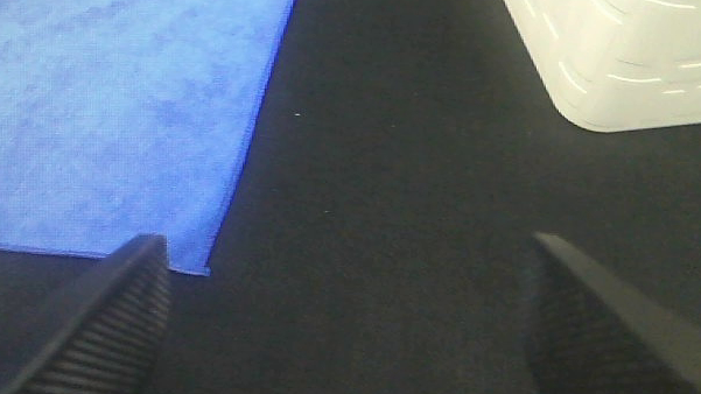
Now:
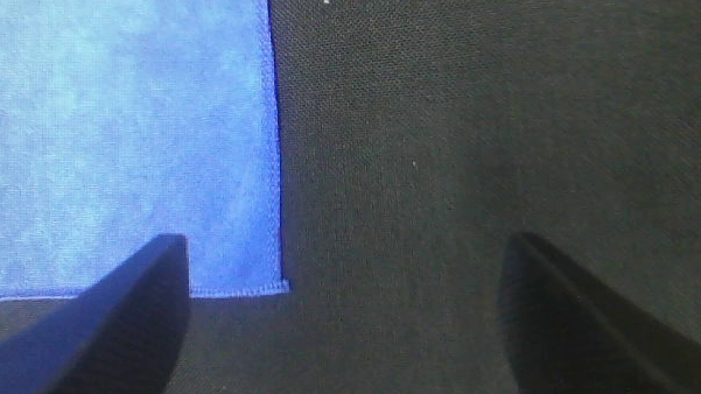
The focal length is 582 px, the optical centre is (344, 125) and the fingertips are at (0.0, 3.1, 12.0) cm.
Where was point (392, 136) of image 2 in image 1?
[316, 193]
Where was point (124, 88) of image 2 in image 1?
[137, 127]
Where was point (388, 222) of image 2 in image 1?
[297, 243]
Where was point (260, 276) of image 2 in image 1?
[191, 260]
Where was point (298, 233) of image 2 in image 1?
[228, 240]
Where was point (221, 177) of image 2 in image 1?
[185, 192]
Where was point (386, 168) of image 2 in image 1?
[306, 210]
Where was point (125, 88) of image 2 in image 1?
[138, 127]
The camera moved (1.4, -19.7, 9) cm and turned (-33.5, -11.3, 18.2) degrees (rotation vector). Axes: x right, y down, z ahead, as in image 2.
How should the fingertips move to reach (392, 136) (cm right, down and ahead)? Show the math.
Same point in image 1: (316, 193)
Lens distortion: small
Corrected for the turn = (316, 193) rotated by (33.5, 11.3, -18.2) degrees = (402, -180)
Parallax in y = -180 − 136 = -316 px
Pixels from centre = -180 − 125 = -305 px
Depth = (focal length × move down − pixels from centre × move ahead) / parallax = (582 × (-19.7) − (-305) × 9) / (-316) = (-11465.4 − (-2745)) / (-316) = -8720.4 / (-316) = 27.6 cm
Right of the camera = (x − centre x) × depth / focal length = (392 − 344) × 27.6 / 582 = 2.3 cm
Down from the camera = (y − centre y) × depth / focal length = (136 − 125) × 27.6 / 582 = 0.5 cm
From the fingertips = (right, down, depth) − fingertips = (2.3, 0.5, 27.6) − (0.0, 3.1, 12.0) = (2.3, -2.6, 15.6) cm
Would the fingertips close on that exact spot? no
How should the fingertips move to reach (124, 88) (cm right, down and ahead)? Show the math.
Same point in image 1: (137, 127)
Lens distortion: small
Corrected for the turn = (137, 127) rotated by (33.5, 11.3, -18.2) degrees = (193, -181)
Parallax in y = -181 − 88 = -269 px
Pixels from centre = -181 − 125 = -306 px
Depth = (focal length × move down − pixels from centre × move ahead) / parallax = (582 × (-19.7) − (-306) × 9) / (-269) = (-11465.4 − (-2754)) / (-269) = -8711.4 / (-269) = 32.4 cm
Right of the camera = (x − centre x) × depth / focal length = (124 − 344) × 32.4 / 582 = -12.2 cm
Down from the camera = (y − centre y) × depth / focal length = (88 − 125) × 32.4 / 582 = -2.1 cm
From the fingertips = (right, down, depth) − fingertips = (-12.2, -2.1, 32.4) − (0.0, 3.1, 12.0) = (-12.2, -5.2, 20.4) cm
Would the fingertips close on that exact spot? no
